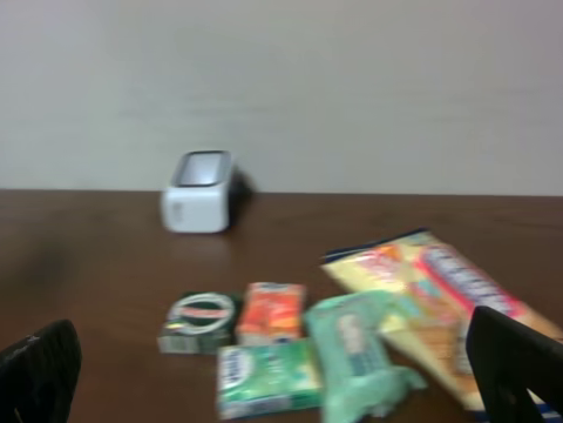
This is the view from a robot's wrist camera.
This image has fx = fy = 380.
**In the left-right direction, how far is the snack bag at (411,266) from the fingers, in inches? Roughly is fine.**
5 inches to the right

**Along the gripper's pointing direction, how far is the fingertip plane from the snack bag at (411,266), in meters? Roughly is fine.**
about 0.21 meters

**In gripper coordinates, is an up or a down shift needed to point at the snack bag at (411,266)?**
down

